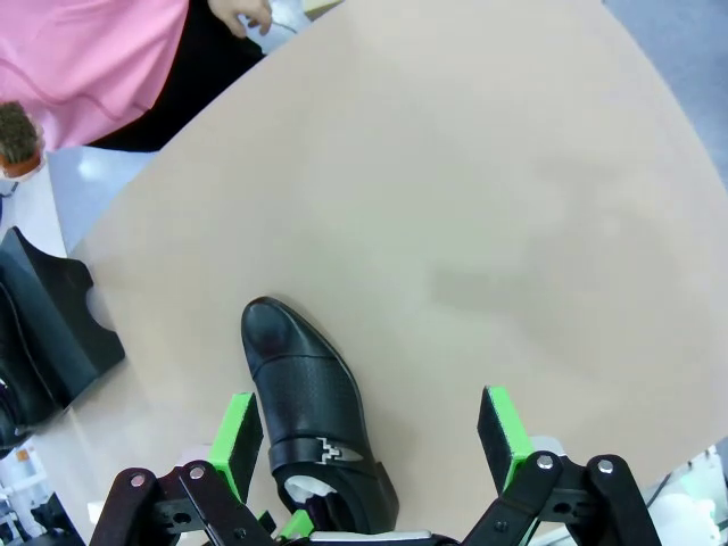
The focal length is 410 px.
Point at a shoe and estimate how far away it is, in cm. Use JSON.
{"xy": [324, 466], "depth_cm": 32.1}
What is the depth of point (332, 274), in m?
0.399
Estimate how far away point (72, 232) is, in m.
1.774
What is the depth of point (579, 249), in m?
0.327
